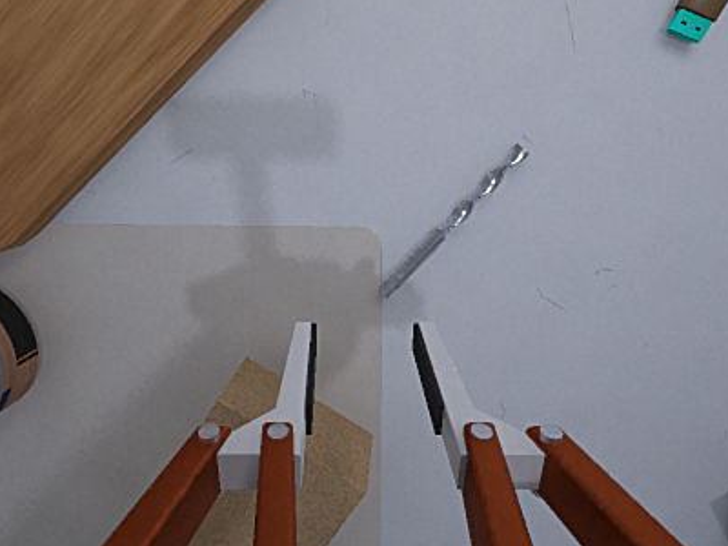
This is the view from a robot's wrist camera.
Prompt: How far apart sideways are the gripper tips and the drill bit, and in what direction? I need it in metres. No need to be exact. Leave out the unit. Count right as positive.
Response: 0.05

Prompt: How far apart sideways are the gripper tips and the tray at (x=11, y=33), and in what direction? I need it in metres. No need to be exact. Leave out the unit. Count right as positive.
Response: -0.18

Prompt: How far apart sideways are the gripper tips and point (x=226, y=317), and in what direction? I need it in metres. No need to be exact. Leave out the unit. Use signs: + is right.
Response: -0.07

